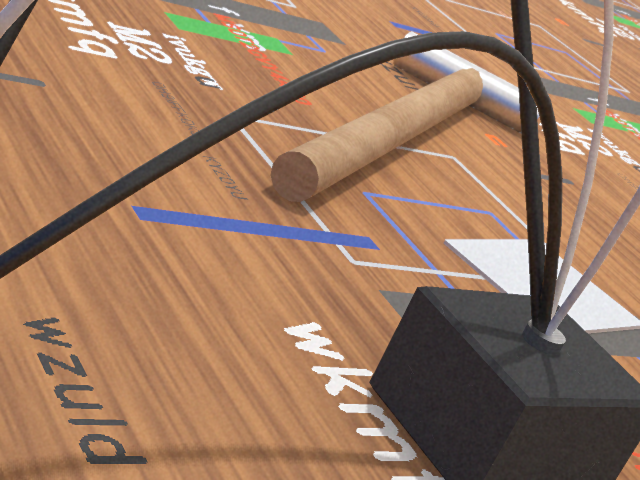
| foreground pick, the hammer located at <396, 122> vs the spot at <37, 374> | the spot at <37, 374> |
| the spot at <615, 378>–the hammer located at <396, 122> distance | 28 centimeters |
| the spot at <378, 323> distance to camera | 53 centimeters |
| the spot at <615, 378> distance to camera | 46 centimeters |
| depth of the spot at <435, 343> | 45 centimeters |
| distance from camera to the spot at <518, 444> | 43 centimeters |
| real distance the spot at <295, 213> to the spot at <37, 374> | 22 centimeters |
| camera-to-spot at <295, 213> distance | 60 centimeters |
